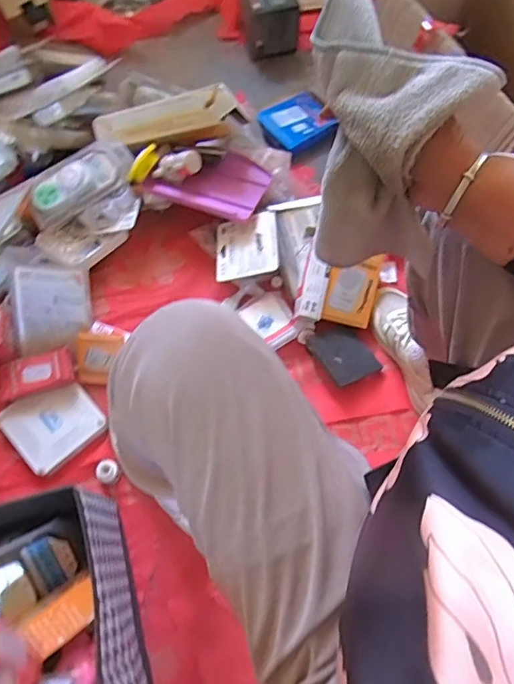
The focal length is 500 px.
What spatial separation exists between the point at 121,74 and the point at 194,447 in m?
1.02

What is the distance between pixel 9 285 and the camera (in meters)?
0.79

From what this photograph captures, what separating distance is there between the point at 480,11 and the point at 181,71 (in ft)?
2.25

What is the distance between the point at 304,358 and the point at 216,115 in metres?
0.44

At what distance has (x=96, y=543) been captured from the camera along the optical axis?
59.2 centimetres

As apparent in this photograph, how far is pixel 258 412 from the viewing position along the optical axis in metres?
0.35

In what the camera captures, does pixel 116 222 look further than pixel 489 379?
Yes

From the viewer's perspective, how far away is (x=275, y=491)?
338 millimetres

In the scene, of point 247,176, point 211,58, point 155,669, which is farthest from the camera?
point 211,58

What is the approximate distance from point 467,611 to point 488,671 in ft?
0.07

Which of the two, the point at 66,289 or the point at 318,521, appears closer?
the point at 318,521

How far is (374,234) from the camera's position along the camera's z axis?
43.2 cm

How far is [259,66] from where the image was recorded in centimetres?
119.5

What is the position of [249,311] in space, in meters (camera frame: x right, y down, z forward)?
(-0.014, -0.053, 0.863)

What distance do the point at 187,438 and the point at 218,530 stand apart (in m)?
0.07

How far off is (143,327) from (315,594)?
0.22 meters

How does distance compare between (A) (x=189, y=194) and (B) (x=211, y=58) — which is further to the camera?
(B) (x=211, y=58)

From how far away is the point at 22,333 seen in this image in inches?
32.15

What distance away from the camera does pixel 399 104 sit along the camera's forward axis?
34.9 cm

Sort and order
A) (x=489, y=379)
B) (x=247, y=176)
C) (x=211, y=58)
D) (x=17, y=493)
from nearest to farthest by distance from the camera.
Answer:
(x=489, y=379)
(x=17, y=493)
(x=247, y=176)
(x=211, y=58)

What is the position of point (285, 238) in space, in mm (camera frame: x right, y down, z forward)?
(50, -183, 879)

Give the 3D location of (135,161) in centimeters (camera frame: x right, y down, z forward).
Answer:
(-21.4, -31.9, 88.0)

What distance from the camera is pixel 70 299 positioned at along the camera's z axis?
31.72 inches
